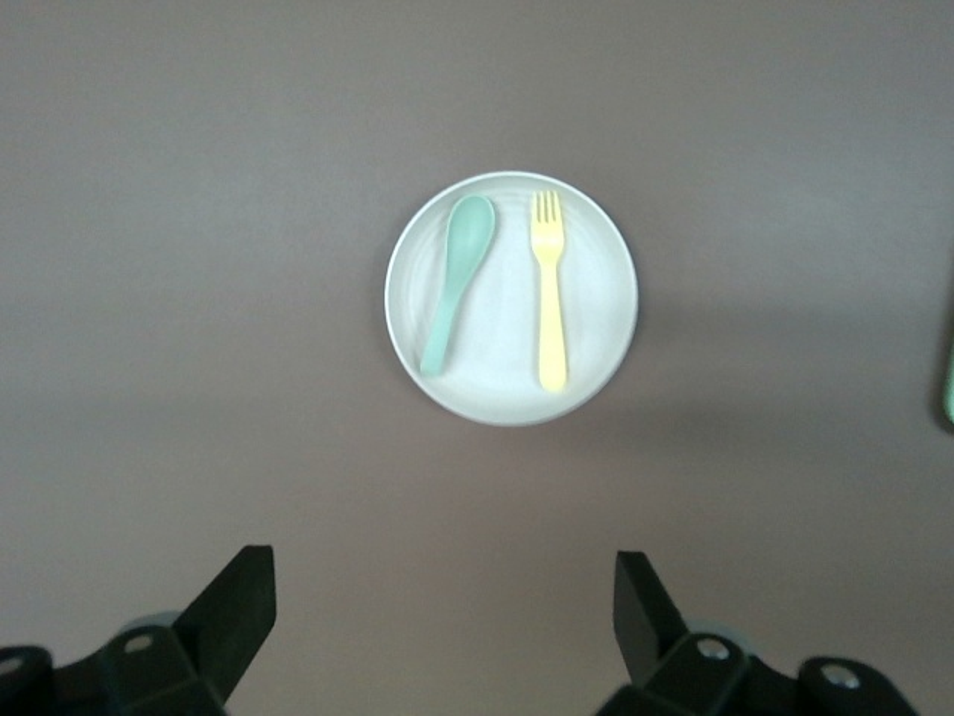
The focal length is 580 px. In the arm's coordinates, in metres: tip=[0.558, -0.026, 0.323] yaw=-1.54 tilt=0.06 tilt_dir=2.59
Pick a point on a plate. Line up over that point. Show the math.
Plate: at (488, 384)
Where the gripper would land: (482, 385)
Gap right in the picture ≈ 0.004 m
Gap up in the picture ≈ 0.001 m
Picture right, in the arm's axes = (cos(yaw), sin(yaw)) = (cos(-1.54), sin(-1.54)) = (0.031, -1.000)
Picture up, in the arm's axes = (-sin(yaw), cos(yaw)) = (1.000, 0.031)
Move = gap right × picture right + gap up × picture up = 0.004 × (0.031, -1.000) + 0.001 × (1.000, 0.031) = (0.001, -0.004) m
New position = tip + move = (0.558, -0.026) + (0.001, -0.004) = (0.559, -0.030) m
Distance to move = √(0.001² + (-0.004)²) = 0.004 m
Lined up already (within 0.02 m)? 0.004 < 0.02, so yes
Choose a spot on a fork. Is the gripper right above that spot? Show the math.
Fork: at (547, 239)
Where the gripper would land: (482, 385)
Gap right in the picture ≈ 0.055 m
Gap up in the picture ≈ 0.118 m
Picture right, in the arm's axes = (cos(yaw), sin(yaw)) = (cos(-1.54), sin(-1.54)) = (0.031, -1.000)
Picture up, in the arm's axes = (-sin(yaw), cos(yaw)) = (1.000, 0.031)
Move = gap right × picture right + gap up × picture up = 0.055 × (0.031, -1.000) + 0.118 × (1.000, 0.031) = (0.120, -0.051) m
New position = tip + move = (0.558, -0.026) + (0.120, -0.051) = (0.678, -0.077) m
Distance to move = √(0.120² + (-0.051)²) = 0.130 m
Lined up (within 0.02 m)? 0.130 ≥ 0.02, so no
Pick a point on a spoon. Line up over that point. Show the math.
Spoon: at (471, 220)
Where the gripper would land: (482, 385)
Gap right in the picture ≈ -0.006 m
Gap up in the picture ≈ 0.134 m
Picture right, in the arm's axes = (cos(yaw), sin(yaw)) = (cos(-1.54), sin(-1.54)) = (0.031, -1.000)
Picture up, in the arm's axes = (-sin(yaw), cos(yaw)) = (1.000, 0.031)
Move = gap right × picture right + gap up × picture up = -0.006 × (0.031, -1.000) + 0.134 × (1.000, 0.031) = (0.134, 0.010) m
New position = tip + move = (0.558, -0.026) + (0.134, 0.010) = (0.692, -0.016) m
Distance to move = √(0.134² + 0.010²) = 0.134 m
Lined up already (within 0.02 m)? 0.134 ≥ 0.02, so no
